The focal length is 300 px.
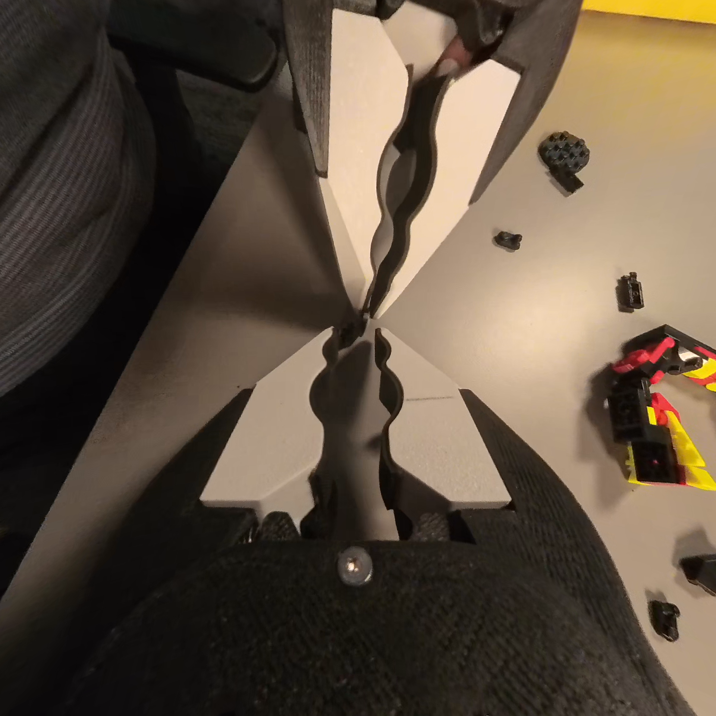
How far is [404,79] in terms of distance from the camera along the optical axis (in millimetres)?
94

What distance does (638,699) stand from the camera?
0.038 m

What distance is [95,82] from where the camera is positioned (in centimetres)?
17.2

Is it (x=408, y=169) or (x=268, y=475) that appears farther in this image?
(x=408, y=169)

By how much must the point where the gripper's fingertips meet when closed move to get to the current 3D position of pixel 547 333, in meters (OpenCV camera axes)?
(0.107, 0.000, 0.016)

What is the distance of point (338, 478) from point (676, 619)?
16.0 cm

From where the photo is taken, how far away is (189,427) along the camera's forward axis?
0.143 meters

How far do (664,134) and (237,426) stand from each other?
336mm

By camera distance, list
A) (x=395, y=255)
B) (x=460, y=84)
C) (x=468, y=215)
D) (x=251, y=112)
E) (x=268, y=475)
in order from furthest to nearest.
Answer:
1. (x=251, y=112)
2. (x=468, y=215)
3. (x=395, y=255)
4. (x=460, y=84)
5. (x=268, y=475)

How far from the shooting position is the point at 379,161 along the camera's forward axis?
4.15 inches

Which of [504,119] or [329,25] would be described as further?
[504,119]

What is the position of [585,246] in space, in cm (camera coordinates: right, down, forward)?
(14.1, -6.9, 18.6)

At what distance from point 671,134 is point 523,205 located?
13.7 cm

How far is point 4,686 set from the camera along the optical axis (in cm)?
11.4

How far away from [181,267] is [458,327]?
0.156 meters

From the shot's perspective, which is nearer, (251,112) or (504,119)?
(504,119)

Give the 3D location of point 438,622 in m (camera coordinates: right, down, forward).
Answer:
(0.012, 0.039, 0.044)

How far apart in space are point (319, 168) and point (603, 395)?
0.178m

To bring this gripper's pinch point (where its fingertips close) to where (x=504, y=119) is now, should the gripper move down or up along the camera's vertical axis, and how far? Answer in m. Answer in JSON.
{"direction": "up", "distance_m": 0.071}

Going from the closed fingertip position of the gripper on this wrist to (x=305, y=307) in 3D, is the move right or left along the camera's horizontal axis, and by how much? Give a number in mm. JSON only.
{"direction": "left", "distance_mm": 28}

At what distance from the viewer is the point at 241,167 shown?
0.601ft

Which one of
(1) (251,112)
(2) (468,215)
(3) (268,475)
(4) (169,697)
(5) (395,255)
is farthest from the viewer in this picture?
(1) (251,112)

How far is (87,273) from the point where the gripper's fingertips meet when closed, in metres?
0.185

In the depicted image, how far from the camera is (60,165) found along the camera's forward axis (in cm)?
16.5

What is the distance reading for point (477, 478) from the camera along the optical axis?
0.224ft

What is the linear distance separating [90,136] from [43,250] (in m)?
0.072

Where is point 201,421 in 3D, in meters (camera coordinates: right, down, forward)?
(-0.075, 0.031, 0.144)
